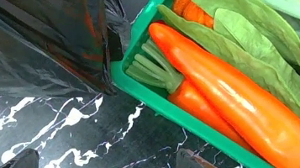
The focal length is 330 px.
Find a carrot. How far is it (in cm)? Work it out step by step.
Position in the image: (235, 100)
Edges: (216, 111), (246, 76)
Apparent span = √((246 - 216)² + (111 - 76)²) = 46 px
True span ≈ 3.8 cm
Distance = focal length · true span / apparent span = 330 · 3.8 / 46 = 27.3 cm
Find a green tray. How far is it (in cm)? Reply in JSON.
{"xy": [201, 131], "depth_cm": 28.0}
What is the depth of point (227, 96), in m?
0.273
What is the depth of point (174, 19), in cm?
27.7
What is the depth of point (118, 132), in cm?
33.9
